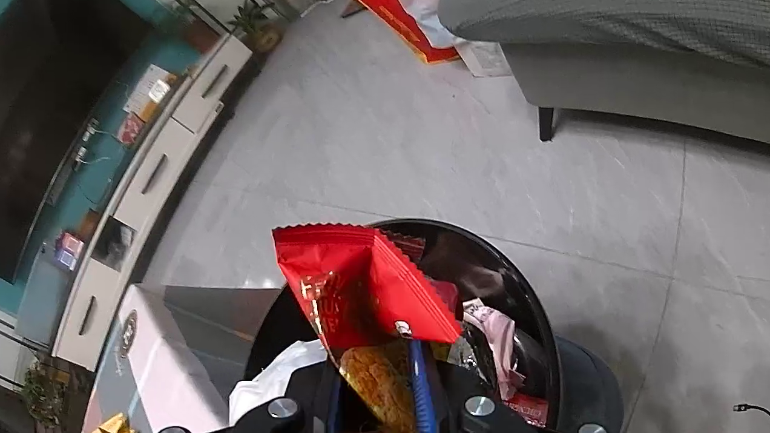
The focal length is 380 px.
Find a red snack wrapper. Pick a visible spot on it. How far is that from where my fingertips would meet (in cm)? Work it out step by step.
Where the fingertips would meet: pixel (386, 346), depth ≈ 12.9 cm
Red snack wrapper: pixel (358, 289), depth ≈ 11.3 cm
Forward = object depth − fingertip depth = 11.3 − 12.9 = -1.6 cm
Right of the fingertips ≈ -0.9 cm
Down from the fingertips ≈ -2.2 cm
Distance = √(forward² + right² + down²) = √((-1.6)² + (-0.9)² + (-2.2)²) = 2.9 cm
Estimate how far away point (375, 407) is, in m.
0.10
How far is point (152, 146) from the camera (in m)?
1.64
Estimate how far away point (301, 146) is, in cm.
128.3
